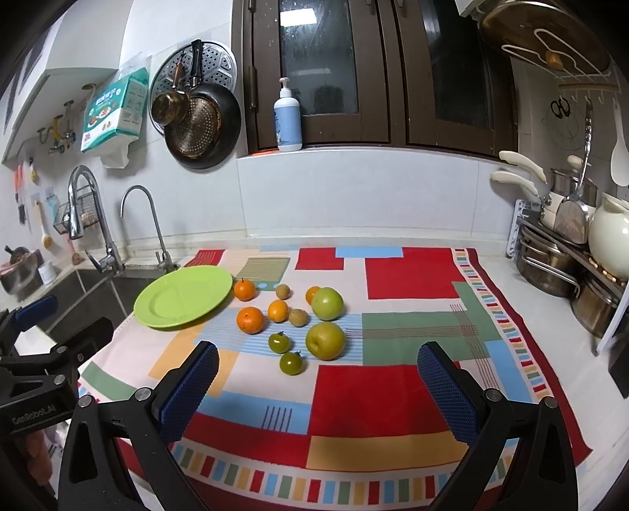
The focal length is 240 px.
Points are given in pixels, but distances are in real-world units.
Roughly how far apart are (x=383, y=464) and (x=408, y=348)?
16.7cm

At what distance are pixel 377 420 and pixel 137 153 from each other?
33.60 inches

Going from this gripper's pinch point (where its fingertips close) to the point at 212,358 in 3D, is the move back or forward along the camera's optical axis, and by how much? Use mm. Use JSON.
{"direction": "back", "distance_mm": 31}

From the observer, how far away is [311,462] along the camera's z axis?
17.8cm

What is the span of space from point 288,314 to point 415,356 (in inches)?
8.19

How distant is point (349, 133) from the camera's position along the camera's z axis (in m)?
0.528

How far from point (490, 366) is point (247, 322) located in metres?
0.353

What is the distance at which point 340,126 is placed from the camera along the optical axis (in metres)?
0.522

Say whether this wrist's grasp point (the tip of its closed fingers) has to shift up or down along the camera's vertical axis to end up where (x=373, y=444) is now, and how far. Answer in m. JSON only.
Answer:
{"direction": "down", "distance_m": 0.137}

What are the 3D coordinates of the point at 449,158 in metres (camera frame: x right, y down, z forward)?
(0.306, -0.260, 0.460)

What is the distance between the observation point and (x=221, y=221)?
60.7 cm

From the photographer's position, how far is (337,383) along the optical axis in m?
0.265

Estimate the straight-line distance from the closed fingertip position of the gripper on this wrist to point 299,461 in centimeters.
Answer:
15.7

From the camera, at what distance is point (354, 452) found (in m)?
0.185

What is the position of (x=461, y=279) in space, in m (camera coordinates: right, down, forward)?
(0.302, 0.019, 0.446)

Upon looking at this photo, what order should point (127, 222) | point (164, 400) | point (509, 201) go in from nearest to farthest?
point (164, 400) → point (509, 201) → point (127, 222)

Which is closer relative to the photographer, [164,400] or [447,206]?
[164,400]

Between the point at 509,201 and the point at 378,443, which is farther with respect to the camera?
the point at 509,201

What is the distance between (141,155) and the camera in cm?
52.2

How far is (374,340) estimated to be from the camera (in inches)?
12.81

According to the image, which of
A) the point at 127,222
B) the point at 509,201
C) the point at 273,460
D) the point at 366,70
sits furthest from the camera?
the point at 127,222

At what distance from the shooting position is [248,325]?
0.337m

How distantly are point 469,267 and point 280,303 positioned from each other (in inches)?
16.79

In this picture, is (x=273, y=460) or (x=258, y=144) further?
(x=258, y=144)

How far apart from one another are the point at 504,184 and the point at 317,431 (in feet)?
2.184

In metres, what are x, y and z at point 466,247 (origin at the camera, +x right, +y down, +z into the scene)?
(0.381, -0.058, 0.536)

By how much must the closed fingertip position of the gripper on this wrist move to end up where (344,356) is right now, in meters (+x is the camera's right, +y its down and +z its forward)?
(0.033, 0.077, 0.175)
